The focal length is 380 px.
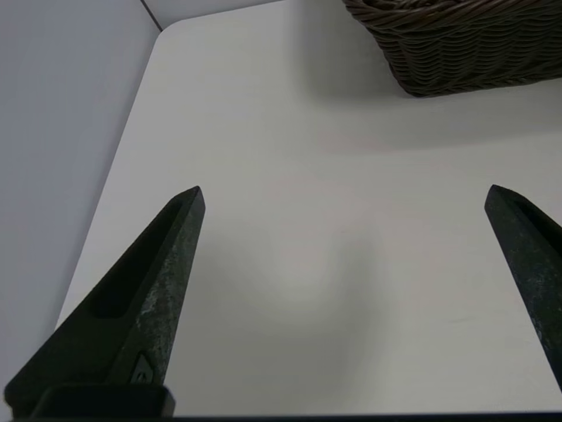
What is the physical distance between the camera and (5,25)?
0.272 meters

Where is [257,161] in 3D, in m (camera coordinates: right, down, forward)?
(-0.018, -0.040, 0.304)

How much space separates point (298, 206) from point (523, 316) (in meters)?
0.156

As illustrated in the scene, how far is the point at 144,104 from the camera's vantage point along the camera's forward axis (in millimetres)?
378

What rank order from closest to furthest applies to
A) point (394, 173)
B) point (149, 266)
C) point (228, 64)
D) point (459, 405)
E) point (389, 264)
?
1. point (149, 266)
2. point (459, 405)
3. point (389, 264)
4. point (394, 173)
5. point (228, 64)

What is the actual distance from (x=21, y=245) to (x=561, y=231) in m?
0.307

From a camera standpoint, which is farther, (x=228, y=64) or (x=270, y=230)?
(x=228, y=64)

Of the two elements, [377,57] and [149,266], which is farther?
[377,57]

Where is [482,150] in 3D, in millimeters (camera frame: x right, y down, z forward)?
(140, -42, 250)

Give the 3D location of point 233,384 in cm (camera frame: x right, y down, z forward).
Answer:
(-2.8, 10.4, 23.0)

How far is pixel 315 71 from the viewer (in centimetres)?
33.5

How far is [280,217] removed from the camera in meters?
0.274

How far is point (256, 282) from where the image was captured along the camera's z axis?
10.07 inches

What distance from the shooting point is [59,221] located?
30.0 cm

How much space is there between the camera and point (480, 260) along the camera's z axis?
0.217 metres

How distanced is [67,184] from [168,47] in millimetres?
192

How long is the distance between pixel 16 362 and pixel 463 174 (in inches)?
12.66

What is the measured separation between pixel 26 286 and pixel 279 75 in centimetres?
25.7

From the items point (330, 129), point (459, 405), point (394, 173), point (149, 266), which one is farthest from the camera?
point (330, 129)

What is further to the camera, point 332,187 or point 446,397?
point 332,187

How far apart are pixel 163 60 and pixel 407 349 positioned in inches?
14.32

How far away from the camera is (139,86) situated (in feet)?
1.297

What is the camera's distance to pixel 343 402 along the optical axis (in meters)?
0.207
